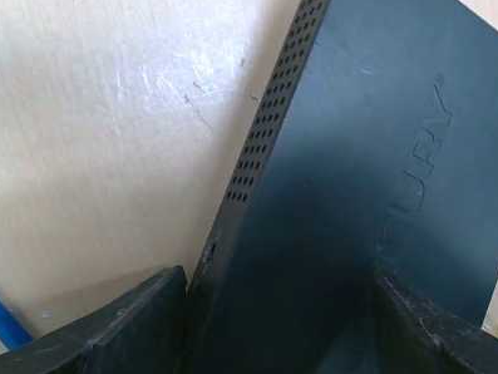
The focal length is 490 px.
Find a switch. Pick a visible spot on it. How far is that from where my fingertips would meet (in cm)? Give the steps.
Where the fingertips would meet: pixel (277, 277), depth: about 14.9 cm
Switch: pixel (394, 205), depth: about 15.0 cm
Ahead = object depth - fingertip depth = 15.0 - 14.9 = 0.1 cm
Right of the fingertips: about 3.6 cm
Down from the fingertips: about -2.2 cm
Distance = sqrt(ahead^2 + right^2 + down^2) = sqrt(0.1^2 + 3.6^2 + (-2.2)^2) = 4.2 cm
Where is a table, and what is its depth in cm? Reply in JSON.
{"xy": [55, 79], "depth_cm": 12.8}
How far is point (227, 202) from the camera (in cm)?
14.7
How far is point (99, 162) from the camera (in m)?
0.136
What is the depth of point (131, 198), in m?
0.142
